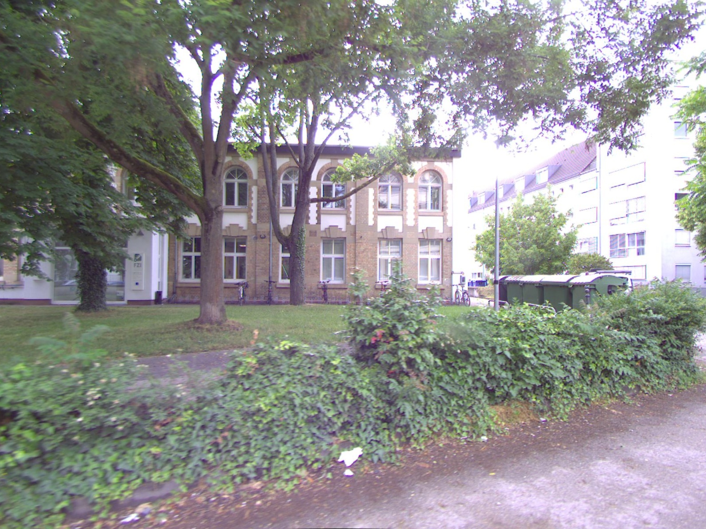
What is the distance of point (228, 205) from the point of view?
21.7m

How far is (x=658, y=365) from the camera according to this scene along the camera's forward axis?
5978 millimetres

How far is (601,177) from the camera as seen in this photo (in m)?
45.6

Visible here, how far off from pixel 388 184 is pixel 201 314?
1541 cm

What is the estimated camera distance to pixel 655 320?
628 centimetres

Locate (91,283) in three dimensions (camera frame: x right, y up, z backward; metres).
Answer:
(-8.58, -0.58, -14.03)

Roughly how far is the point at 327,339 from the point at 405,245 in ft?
49.0

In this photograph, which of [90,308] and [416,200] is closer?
[90,308]

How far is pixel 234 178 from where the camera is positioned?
22.2m

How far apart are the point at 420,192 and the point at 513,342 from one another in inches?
943

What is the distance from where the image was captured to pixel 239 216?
21800 mm

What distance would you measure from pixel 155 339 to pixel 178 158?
917 centimetres

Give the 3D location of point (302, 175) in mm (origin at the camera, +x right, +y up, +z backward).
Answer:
(-1907, 3182, -16178)

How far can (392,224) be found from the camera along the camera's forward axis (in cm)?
2244

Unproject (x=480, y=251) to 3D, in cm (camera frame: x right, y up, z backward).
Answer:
(1101, 109, -3795)

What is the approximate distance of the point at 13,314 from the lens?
11.7 metres

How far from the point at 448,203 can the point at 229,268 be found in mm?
13420

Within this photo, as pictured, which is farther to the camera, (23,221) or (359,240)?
(359,240)

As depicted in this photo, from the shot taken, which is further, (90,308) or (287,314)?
(90,308)

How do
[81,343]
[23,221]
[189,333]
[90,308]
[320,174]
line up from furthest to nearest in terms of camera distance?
[320,174], [90,308], [23,221], [189,333], [81,343]

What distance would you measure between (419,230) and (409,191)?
2012 millimetres

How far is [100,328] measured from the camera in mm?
8382

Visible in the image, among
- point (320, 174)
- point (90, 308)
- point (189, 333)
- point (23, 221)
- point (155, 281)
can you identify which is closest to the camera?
point (189, 333)
